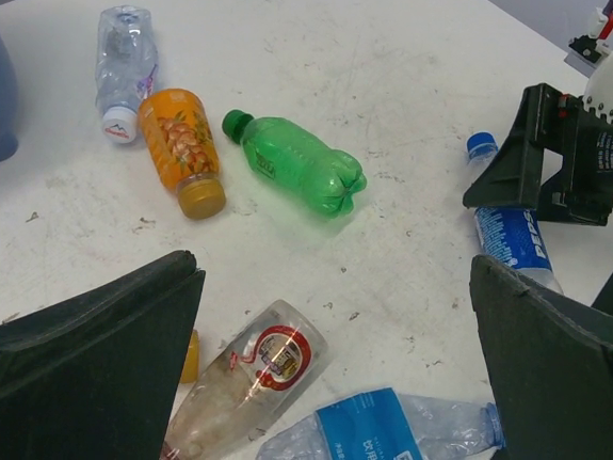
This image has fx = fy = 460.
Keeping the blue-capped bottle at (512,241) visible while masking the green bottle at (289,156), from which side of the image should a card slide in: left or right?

Left.

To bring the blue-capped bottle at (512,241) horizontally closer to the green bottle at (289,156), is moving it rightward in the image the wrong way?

Yes.

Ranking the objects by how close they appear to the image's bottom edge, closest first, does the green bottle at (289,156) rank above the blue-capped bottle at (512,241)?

No.

